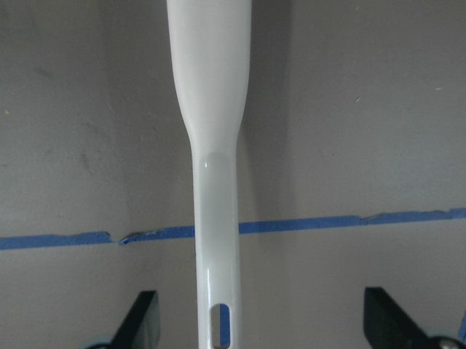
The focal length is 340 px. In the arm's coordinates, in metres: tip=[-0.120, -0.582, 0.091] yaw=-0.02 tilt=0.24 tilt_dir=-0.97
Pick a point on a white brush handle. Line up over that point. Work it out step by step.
White brush handle: pixel (209, 29)
Spot straight below the gripper: (232, 215)
Gap right in the picture: about -0.015 m
Gap up in the picture: about 0.122 m
Picture right, in the arm's axes = (cos(yaw), sin(yaw)) = (cos(-0.02), sin(-0.02)) = (1.000, -0.020)
Picture up, in the arm's axes = (-sin(yaw), cos(yaw)) = (0.020, 1.000)
Move = gap right * picture right + gap up * picture up = -0.015 * (1.000, -0.020) + 0.122 * (0.020, 1.000) = (-0.013, 0.122) m
New position = tip + move = (-0.120, -0.582) + (-0.013, 0.122) = (-0.133, -0.460) m
Distance to move = sqrt((-0.013)^2 + 0.122^2) = 0.123 m
Already lined up (within 0.02 m)? 0.123 >= 0.02, so no
